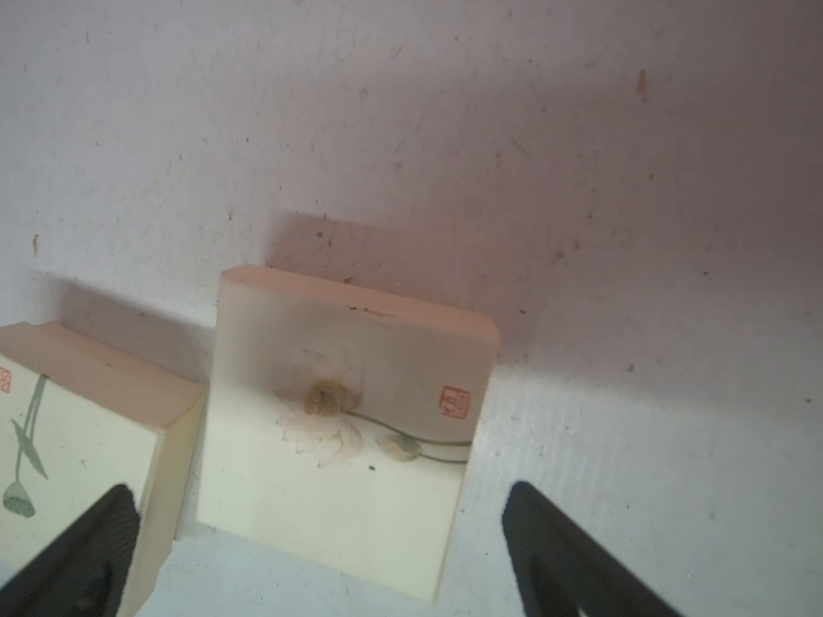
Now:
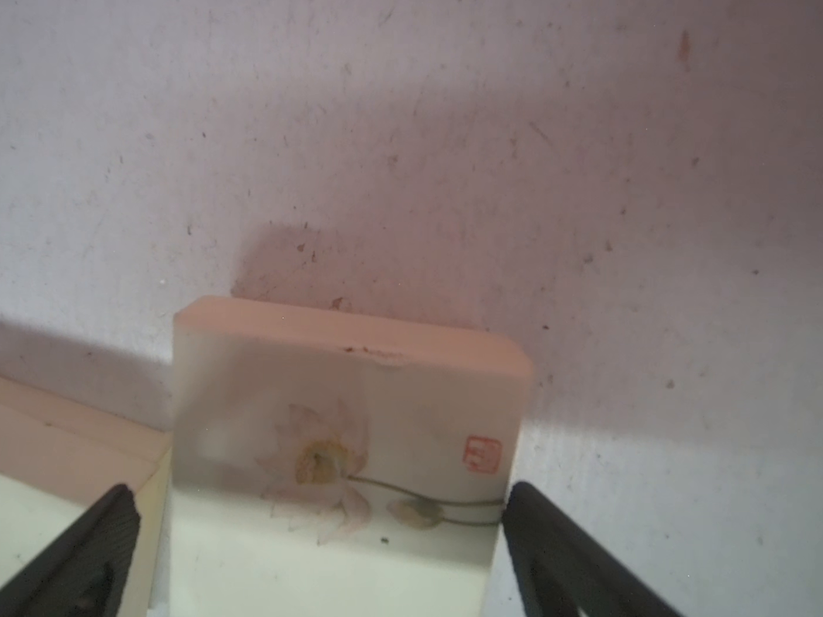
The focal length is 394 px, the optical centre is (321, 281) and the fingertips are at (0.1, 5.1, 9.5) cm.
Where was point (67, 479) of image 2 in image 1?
[126, 403]
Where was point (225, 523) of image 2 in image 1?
[246, 442]
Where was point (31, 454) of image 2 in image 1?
[98, 383]
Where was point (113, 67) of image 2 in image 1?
[179, 83]
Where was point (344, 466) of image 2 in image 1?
[343, 403]
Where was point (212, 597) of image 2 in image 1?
[232, 504]
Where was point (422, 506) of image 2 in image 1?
[404, 442]
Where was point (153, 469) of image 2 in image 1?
[189, 406]
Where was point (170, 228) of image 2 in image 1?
[215, 213]
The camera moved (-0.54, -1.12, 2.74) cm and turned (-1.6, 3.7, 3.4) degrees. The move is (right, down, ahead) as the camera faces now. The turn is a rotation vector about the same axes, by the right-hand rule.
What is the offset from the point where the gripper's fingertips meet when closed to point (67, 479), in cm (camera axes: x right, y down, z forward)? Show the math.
Match in image 1: (126, 403)
Lens distortion: small
Without the rotation = (126, 403) rotated by (1.6, -3.7, -3.4) degrees = (103, 407)
Shift in y = 407 - 479 = -72 px
Pixels from centre = 407 - 281 = 126 px
Depth = (focal length · move down - pixels from centre · move ahead) / shift = (394 · (-1.12) - 126 · 2.74) / (-72) = (-441.28 - 345.24) / (-72) = -786.52 / (-72) = 10.9 cm
Right of the camera ≈ -7.0 cm
Down from the camera ≈ 5.1 cm
From the fingertips = (right, down, depth) - fingertips = (-7.0, 5.1, 10.9) - (0.1, 5.1, 9.5) = (-7.1, 0.0, 1.4) cm
Between the fingers? no
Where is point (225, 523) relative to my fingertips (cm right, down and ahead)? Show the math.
Match in image 1: (246, 442)
Lens distortion: small
Without the rotation = (246, 442) rotated by (1.6, -3.7, -3.4) degrees = (230, 436)
Shift in y = 436 - 523 = -87 px
Pixels from centre = 436 - 281 = 155 px
Depth = (focal length · move down - pixels from centre · move ahead) / shift = (394 · (-1.12) - 155 · 2.74) / (-87) = (-441.28 - 424.7) / (-87) = -865.98 / (-87) = 10.0 cm
Right of the camera ≈ -2.4 cm
Down from the camera ≈ 5.7 cm
From the fingertips = (right, down, depth) - fingertips = (-2.4, 5.7, 10.0) - (0.1, 5.1, 9.5) = (-2.5, 0.6, 0.5) cm
Between the fingers? maybe
